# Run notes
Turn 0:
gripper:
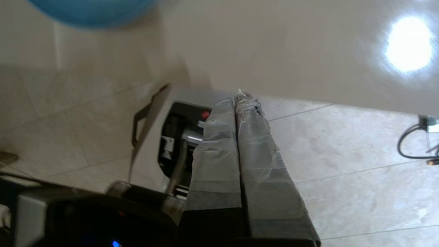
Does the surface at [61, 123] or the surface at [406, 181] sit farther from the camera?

Looks like the surface at [61, 123].

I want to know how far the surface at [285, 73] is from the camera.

25.5 centimetres, roughly.

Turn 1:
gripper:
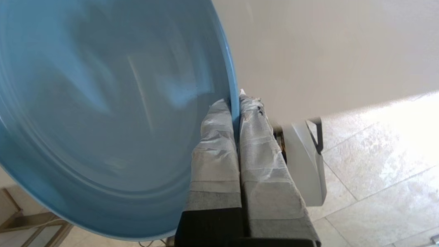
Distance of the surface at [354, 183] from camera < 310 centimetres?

Yes.

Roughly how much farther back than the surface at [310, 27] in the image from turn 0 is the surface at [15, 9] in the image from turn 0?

It's 4.4 centimetres farther away.

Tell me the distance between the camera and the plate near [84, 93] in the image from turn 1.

Estimated at 19.2 centimetres.

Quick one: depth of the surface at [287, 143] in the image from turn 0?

Approximately 122.8 centimetres.

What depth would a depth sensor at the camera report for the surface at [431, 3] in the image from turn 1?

15.6 centimetres or so.

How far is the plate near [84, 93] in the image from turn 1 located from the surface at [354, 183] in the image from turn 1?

Estimated: 136.7 centimetres.

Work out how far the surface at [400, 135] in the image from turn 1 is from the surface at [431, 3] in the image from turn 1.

118.8 centimetres or so.

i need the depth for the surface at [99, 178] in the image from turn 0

The depth is 150.5 centimetres.

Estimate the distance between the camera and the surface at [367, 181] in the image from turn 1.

It's roughly 127.7 centimetres from the lens.

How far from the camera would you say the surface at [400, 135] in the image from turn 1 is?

Estimated at 114.5 centimetres.

